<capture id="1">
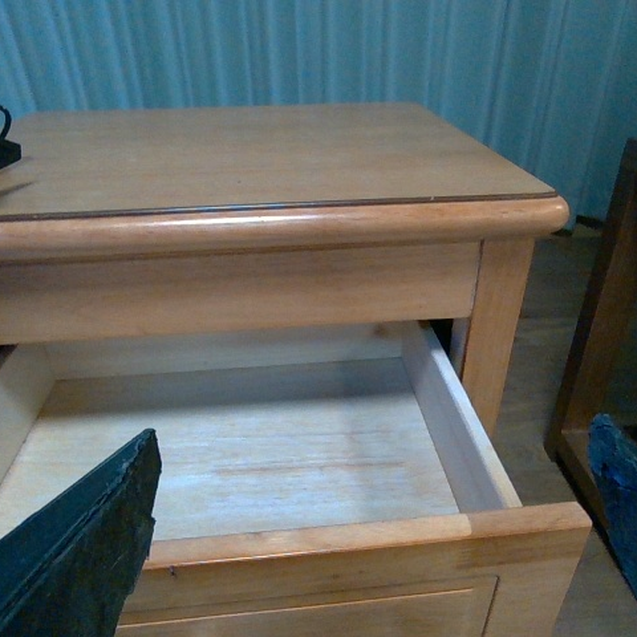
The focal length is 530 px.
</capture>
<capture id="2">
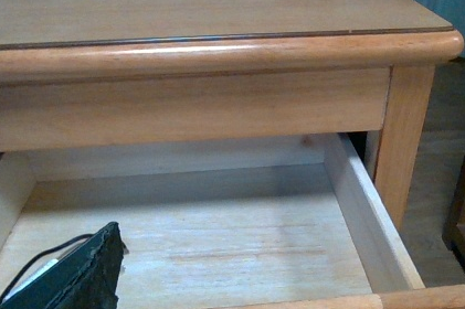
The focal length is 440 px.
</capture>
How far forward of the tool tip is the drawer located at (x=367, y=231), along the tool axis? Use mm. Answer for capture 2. about 208 millimetres
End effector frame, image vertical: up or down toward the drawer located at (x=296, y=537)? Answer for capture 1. down
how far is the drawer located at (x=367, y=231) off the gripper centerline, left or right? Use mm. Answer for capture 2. right: 84 millimetres
